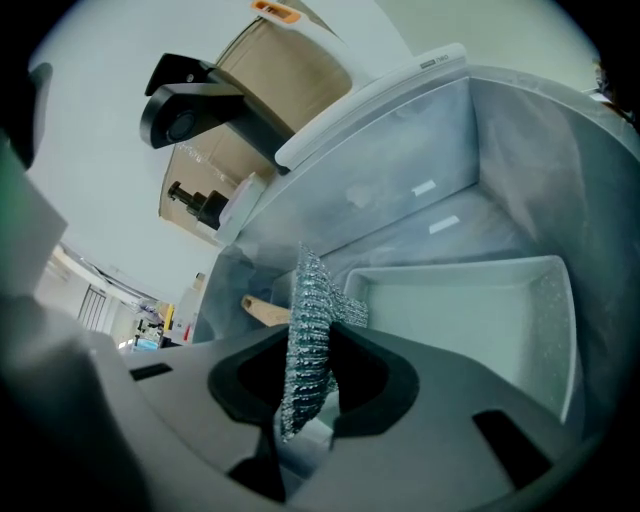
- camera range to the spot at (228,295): 9.3 in
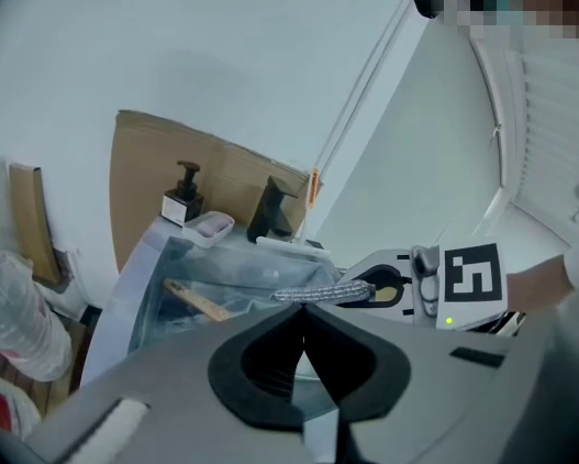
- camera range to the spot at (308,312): 3.8 in
